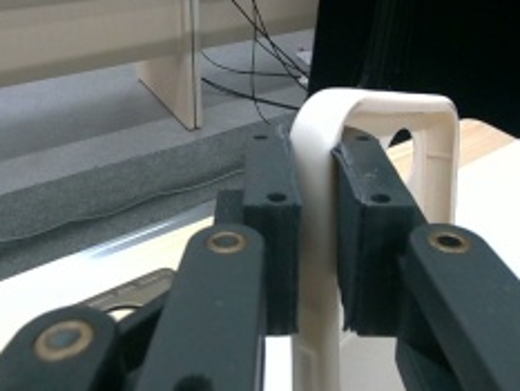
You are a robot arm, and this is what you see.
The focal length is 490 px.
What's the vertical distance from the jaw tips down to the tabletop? 277 millimeters
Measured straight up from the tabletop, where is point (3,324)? 0 millimeters
